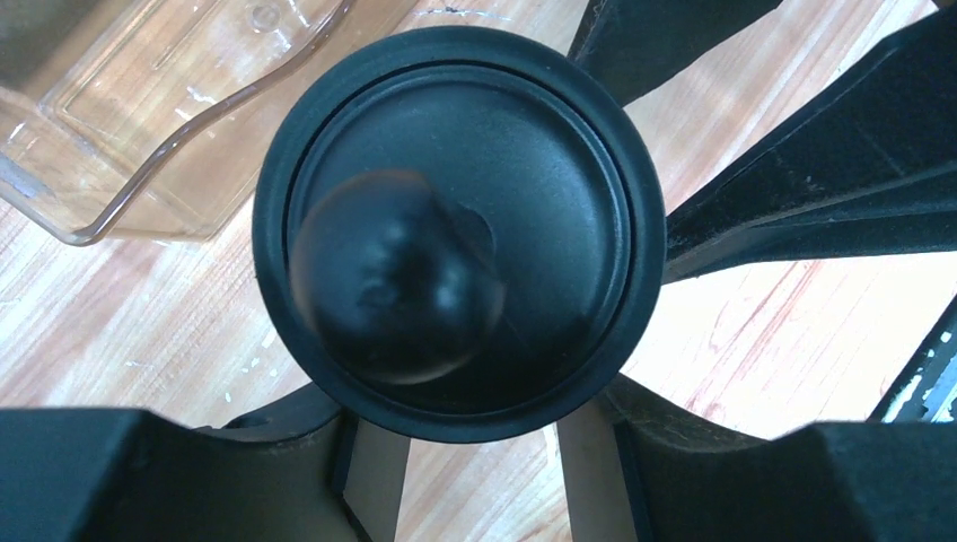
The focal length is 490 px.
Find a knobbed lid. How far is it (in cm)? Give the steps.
Position in the image: (503, 197)
Endpoints: (254, 234), (664, 234)
Size in pixels = 664 - 254 = 410 px
Physical size ≈ 6.0 cm
Distance = focal length · physical size / size in pixels = 490 · 6.0 / 410 = 7.2 cm
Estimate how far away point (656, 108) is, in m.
0.191
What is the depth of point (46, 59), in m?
0.165
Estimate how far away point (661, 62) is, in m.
0.116
